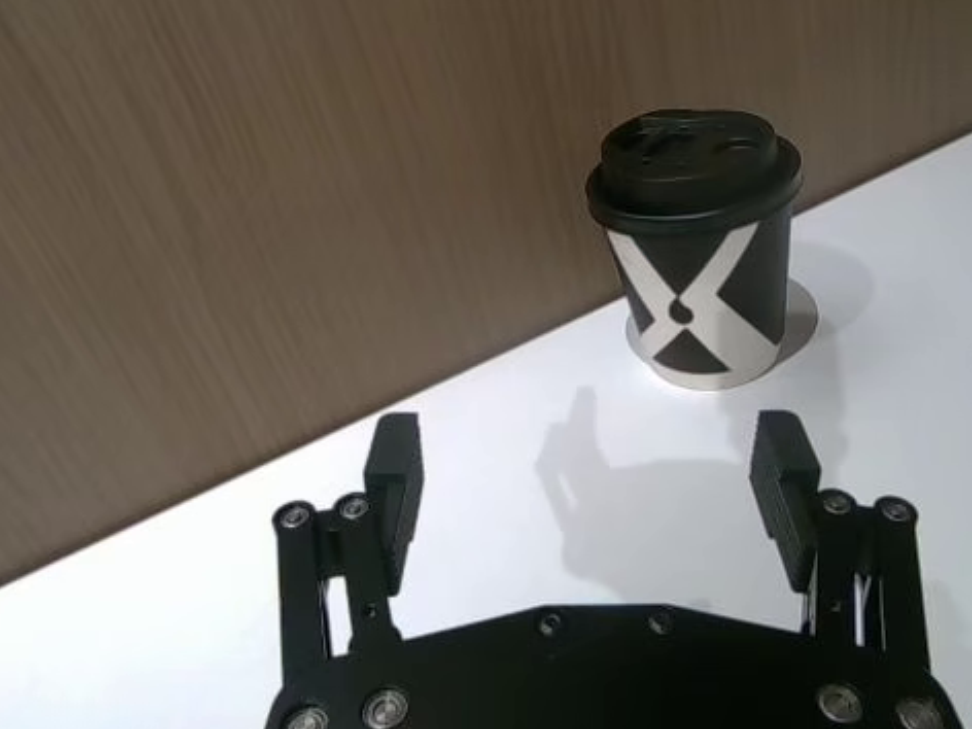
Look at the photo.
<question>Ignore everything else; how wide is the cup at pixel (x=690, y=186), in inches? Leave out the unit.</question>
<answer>2.8</answer>
